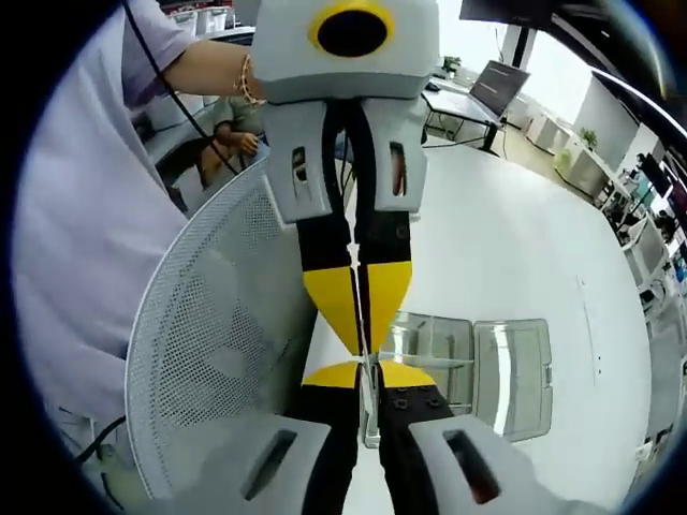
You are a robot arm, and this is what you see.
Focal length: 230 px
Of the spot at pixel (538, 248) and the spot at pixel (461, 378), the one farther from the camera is the spot at pixel (538, 248).
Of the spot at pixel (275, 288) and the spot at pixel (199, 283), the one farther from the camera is the spot at pixel (275, 288).
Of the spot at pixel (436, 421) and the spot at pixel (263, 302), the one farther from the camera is the spot at pixel (263, 302).
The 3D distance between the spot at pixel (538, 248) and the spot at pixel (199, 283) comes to 61.9 centimeters.
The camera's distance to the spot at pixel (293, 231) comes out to 30.2 centimeters.
